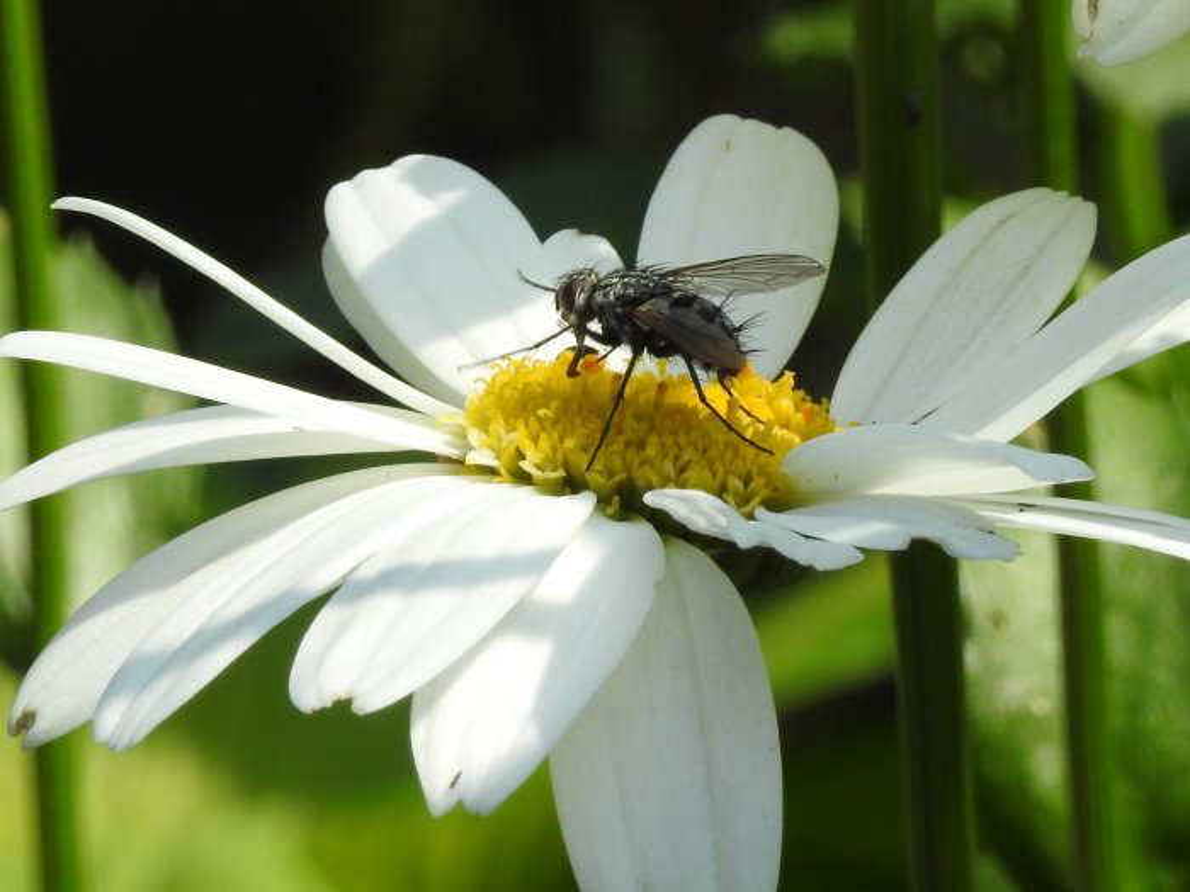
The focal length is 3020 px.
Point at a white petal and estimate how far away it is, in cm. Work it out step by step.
Position in the image: (155, 602)
Endpoints: (9, 717), (444, 466)
Apparent size = sqrt((444 - 9)^2 + (717 - 466)^2) = 502 px
Actual size ≈ 2.2 cm
Depth = focal length * actual size / apparent size = 3020 * 2.2 / 502 = 13.2 cm
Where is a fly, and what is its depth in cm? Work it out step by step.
Position in the image: (668, 318)
Endpoints: (515, 352), (825, 270)
Apparent size = sqrt((825 - 515)^2 + (352 - 270)^2) = 321 px
Actual size ≈ 1.6 cm
Depth = focal length * actual size / apparent size = 3020 * 1.6 / 321 = 15.1 cm
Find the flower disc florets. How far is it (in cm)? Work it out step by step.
Position in the image: (640, 432)
Endpoints: (463, 418), (833, 429)
Apparent size = sqrt((833 - 463)^2 + (429 - 418)^2) = 370 px
Actual size ≈ 1.8 cm
Depth = focal length * actual size / apparent size = 3020 * 1.8 / 370 = 14.7 cm
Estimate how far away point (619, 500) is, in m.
0.14
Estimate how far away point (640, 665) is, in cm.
12.8
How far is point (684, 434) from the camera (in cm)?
14.7
